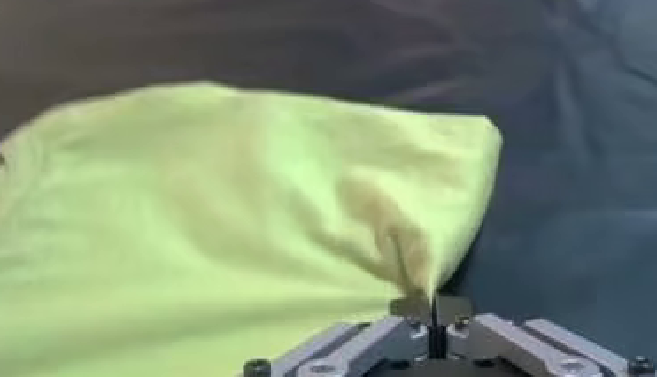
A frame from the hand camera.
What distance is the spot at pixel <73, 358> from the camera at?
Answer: 0.275 metres
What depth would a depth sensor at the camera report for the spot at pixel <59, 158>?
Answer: 0.357 metres
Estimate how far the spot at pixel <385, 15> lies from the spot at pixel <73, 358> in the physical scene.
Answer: 0.320 metres
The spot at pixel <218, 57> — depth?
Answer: 0.459 metres
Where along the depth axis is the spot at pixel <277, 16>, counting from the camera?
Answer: 0.494 metres
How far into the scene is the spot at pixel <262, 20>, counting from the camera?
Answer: 0.494 metres
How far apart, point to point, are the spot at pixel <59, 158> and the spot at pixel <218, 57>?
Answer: 0.150 metres
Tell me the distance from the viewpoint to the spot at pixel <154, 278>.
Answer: 0.283 metres
